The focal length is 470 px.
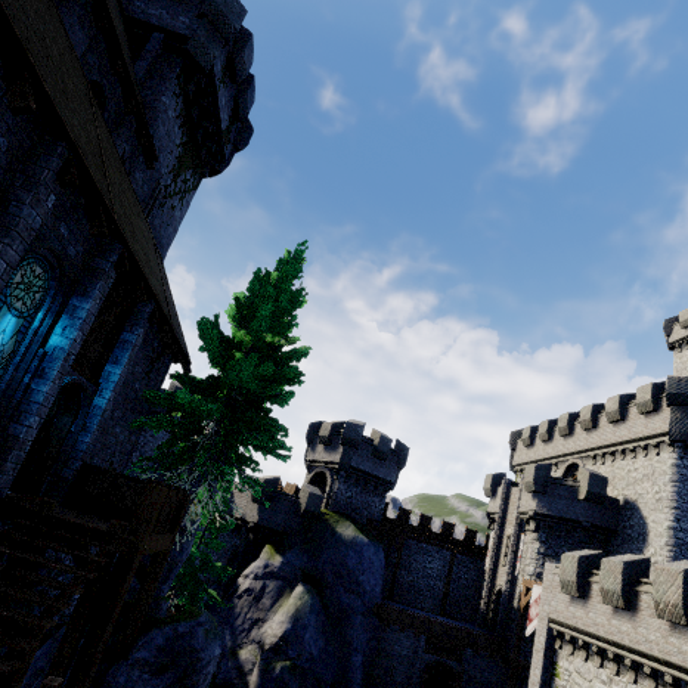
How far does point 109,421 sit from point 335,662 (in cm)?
2080

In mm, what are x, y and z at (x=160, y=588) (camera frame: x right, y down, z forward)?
(-6991, 9336, 17320)

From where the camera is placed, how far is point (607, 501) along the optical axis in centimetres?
3028

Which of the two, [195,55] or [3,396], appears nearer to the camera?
[3,396]

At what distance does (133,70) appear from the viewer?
17687mm

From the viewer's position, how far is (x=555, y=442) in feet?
131

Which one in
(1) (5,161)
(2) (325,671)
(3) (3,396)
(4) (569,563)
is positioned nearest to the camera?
(1) (5,161)

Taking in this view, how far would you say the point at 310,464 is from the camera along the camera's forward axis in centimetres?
3813

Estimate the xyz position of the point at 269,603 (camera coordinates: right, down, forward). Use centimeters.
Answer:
(-451, 1574, 2753)

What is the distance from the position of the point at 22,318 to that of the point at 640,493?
109ft

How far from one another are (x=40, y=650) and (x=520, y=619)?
25.7m

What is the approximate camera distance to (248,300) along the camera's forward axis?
56.0 feet

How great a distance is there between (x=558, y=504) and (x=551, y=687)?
11760 millimetres

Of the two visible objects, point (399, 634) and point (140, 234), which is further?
point (399, 634)

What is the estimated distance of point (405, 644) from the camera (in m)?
28.7

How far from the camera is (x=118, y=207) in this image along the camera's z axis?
11.1 metres

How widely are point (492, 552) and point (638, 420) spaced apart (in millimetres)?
14221

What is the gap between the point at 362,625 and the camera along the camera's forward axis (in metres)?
28.2

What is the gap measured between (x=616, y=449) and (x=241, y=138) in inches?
1219

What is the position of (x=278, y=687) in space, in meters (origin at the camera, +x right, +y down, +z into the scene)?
(-3.47, 18.20, 23.76)

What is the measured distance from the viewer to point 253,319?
56.3ft

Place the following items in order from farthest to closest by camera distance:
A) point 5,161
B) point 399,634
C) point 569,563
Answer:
point 399,634 → point 569,563 → point 5,161

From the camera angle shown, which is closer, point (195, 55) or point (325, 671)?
point (195, 55)
